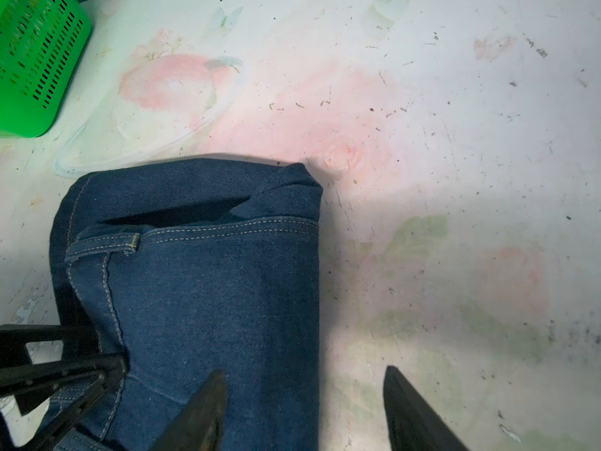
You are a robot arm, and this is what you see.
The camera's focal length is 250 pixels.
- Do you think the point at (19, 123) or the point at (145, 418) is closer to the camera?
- the point at (145, 418)
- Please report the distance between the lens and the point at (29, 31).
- 31.1 cm
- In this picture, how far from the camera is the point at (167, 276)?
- 16.5 cm
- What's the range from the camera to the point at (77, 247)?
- 17.8 cm
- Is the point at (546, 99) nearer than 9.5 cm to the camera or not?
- no
